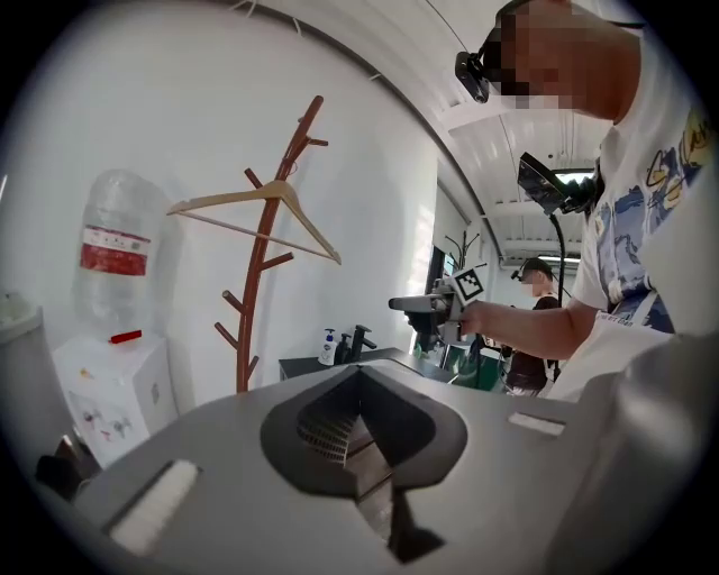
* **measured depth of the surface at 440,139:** 132.0 centimeters
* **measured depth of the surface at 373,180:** 91.5 centimeters
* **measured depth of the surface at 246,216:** 55.3 centimeters
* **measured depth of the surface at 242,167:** 50.7 centimeters
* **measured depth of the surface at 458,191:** 196.4 centimeters
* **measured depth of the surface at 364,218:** 90.2 centimeters
